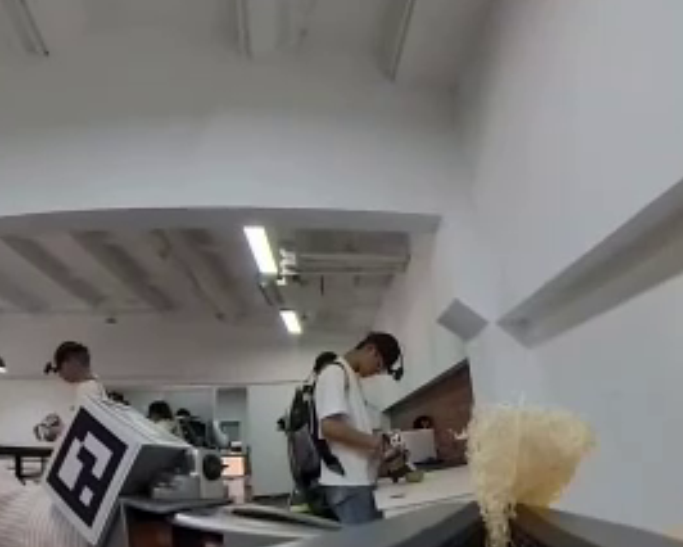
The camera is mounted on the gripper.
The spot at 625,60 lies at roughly 77.4 cm from the camera.
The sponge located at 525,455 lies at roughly 8.5 cm from the camera.
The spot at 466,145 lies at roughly 202.7 cm from the camera.
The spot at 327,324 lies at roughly 524.0 cm from the camera.
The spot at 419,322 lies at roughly 333.8 cm from the camera.
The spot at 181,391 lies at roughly 496.8 cm from the camera.
